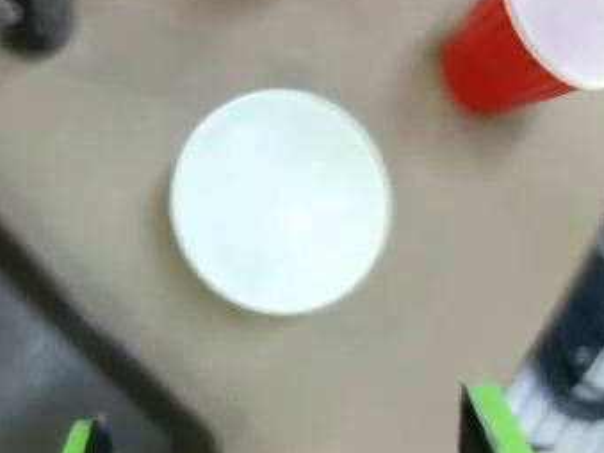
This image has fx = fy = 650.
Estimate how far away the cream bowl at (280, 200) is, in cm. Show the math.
Physical span ≈ 12.7 cm
Edge pixels: (280, 90), (280, 314)
Apparent span = 314 − 90 = 224 px
Distance = focal length × physical span / apparent span = 650 × 12.7 / 224 = 36.9 cm
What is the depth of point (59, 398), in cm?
31.4
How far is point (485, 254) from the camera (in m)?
0.393
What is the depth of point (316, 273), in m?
0.354
